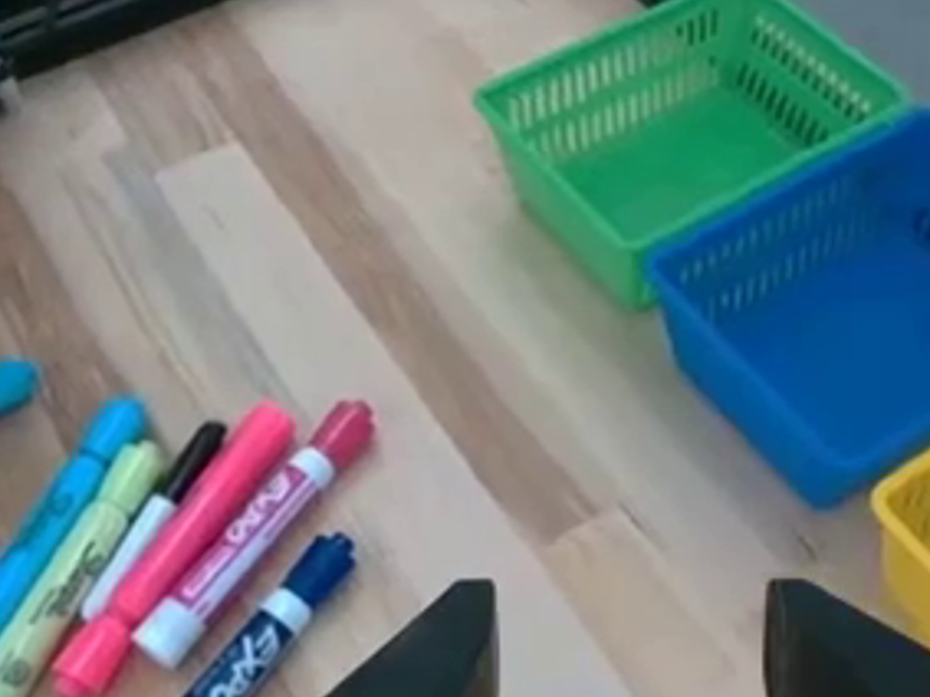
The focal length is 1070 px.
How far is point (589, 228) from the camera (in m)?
0.420
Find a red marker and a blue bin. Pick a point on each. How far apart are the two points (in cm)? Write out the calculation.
Red marker: pixel (257, 442), depth ≈ 40.6 cm
Blue bin: pixel (879, 294), depth ≈ 45.2 cm
Gap across the image ≈ 25.8 cm
Depth gap = 45.2 - 40.6 = 4.6 cm
Total distance = sqrt(gap across the image^2 + depth gap^2) = sqrt(25.8^2 + 4.6^2) = 26.2 cm
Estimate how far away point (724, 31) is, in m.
0.501
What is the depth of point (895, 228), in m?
0.466
